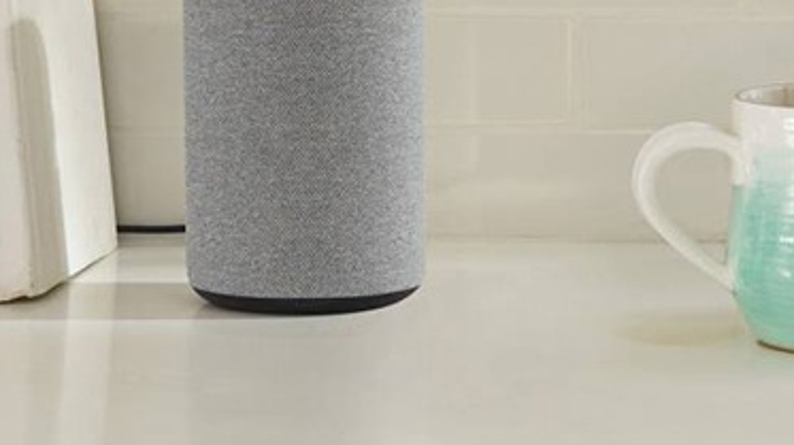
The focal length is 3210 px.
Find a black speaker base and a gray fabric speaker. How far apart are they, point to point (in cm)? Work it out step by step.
Black speaker base: pixel (305, 303), depth ≈ 132.0 cm
Gray fabric speaker: pixel (303, 124), depth ≈ 130.2 cm
Gap across the image ≈ 7.4 cm
Depth gap = 132.0 - 130.2 = 1.8 cm
Straight-line distance = sqrt(gap across the image^2 + depth gap^2) = sqrt(7.4^2 + 1.8^2) = 7.6 cm
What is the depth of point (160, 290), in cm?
137.4
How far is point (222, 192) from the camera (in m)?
1.315
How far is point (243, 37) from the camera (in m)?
1.303
